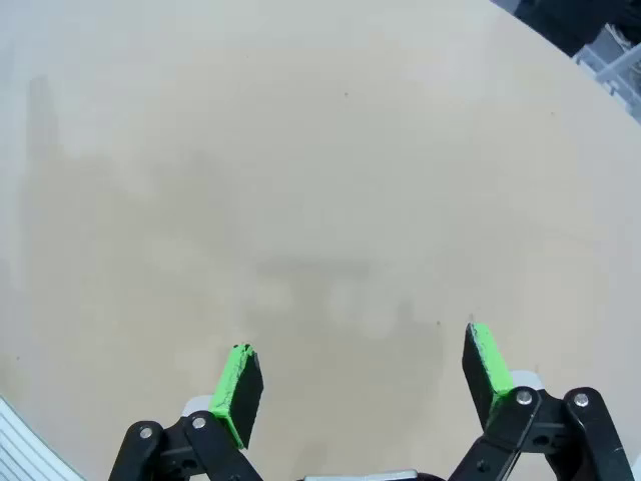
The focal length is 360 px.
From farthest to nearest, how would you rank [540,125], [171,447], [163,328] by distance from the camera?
1. [540,125]
2. [163,328]
3. [171,447]

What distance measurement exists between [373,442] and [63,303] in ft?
0.853

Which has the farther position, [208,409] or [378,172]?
[378,172]

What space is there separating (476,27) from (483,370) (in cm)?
33.2

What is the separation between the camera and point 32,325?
9.02 inches

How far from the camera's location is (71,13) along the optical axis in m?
0.267

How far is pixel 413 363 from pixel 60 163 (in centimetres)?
32.6

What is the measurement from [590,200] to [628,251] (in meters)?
0.072

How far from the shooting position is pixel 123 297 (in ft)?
0.779

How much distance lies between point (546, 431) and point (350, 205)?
20.2 cm

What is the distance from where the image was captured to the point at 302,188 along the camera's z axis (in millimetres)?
255

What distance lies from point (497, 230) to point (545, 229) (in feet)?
0.164

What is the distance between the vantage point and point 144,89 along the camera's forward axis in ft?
0.848

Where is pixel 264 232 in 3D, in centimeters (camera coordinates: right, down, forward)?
(-3.9, -1.1, 24.9)

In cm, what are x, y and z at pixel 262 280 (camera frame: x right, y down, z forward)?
(-4.0, 2.2, 24.5)

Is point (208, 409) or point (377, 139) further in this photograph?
point (377, 139)

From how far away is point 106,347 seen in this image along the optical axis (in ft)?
0.761

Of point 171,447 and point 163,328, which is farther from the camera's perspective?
point 163,328

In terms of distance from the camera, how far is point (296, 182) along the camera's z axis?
0.255m

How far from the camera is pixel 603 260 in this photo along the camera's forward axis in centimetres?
26.2

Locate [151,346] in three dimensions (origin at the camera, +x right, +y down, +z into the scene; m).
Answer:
(-0.122, 0.070, 0.234)

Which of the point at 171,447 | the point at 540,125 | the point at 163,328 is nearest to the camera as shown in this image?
the point at 171,447

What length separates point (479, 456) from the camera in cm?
6.3
